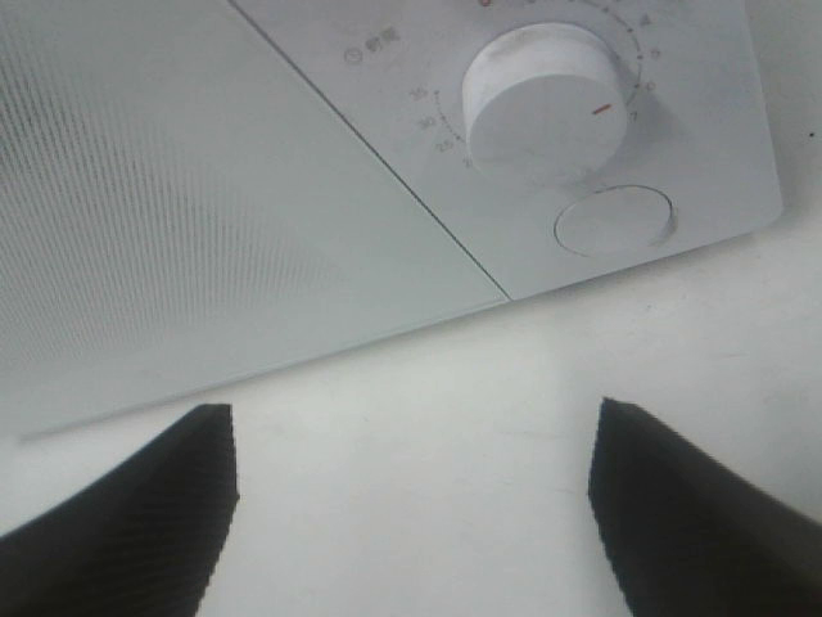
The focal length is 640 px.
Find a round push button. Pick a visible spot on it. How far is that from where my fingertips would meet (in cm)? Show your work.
Where the fingertips would meet: pixel (412, 450), depth: about 12.0 cm
Round push button: pixel (613, 217), depth: about 20.0 cm
Forward = object depth - fingertip depth = 20.0 - 12.0 = 8.0 cm
Right of the fingertips: about 6.3 cm
Down from the fingertips: about -5.2 cm
Distance = sqrt(forward^2 + right^2 + down^2) = sqrt(8.0^2 + 6.3^2 + (-5.2)^2) = 11.4 cm
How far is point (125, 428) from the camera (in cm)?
35.4
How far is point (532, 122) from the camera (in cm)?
14.4
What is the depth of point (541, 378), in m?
0.240
